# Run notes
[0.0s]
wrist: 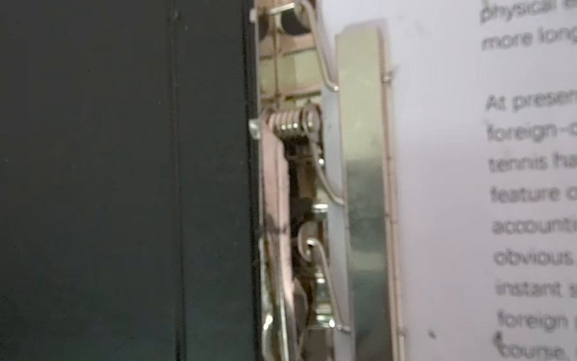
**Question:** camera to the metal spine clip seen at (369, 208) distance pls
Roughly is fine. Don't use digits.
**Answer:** Nine centimetres

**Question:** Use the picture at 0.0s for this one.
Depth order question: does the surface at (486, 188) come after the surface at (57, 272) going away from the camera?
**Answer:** No

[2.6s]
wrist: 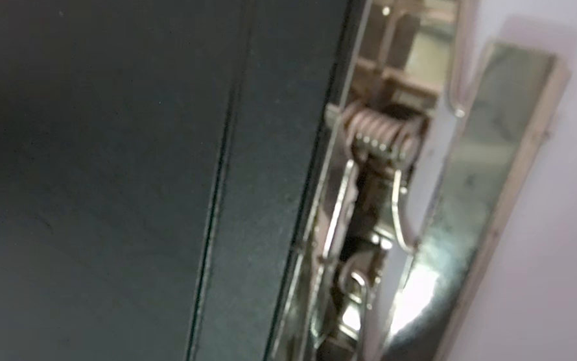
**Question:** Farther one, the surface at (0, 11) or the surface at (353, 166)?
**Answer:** The surface at (0, 11)

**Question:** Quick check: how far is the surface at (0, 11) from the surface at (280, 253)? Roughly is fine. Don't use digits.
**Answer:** Eight centimetres

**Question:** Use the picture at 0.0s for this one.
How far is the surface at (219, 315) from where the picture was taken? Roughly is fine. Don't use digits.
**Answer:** Ten centimetres

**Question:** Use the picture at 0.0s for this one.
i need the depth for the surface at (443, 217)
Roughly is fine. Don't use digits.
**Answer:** Nine centimetres

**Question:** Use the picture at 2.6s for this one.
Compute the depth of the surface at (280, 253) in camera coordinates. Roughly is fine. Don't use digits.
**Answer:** Eight centimetres

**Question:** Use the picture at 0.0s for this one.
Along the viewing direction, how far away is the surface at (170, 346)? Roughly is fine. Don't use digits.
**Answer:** Ten centimetres

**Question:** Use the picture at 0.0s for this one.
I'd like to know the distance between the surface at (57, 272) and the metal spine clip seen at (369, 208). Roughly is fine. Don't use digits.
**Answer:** Eight centimetres

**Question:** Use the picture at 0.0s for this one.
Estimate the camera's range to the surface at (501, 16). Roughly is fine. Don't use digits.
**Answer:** Nine centimetres

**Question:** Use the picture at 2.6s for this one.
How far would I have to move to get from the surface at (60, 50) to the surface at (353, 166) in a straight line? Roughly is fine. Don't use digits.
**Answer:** Seven centimetres

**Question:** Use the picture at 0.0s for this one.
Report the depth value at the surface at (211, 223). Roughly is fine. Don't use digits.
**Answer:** Ten centimetres

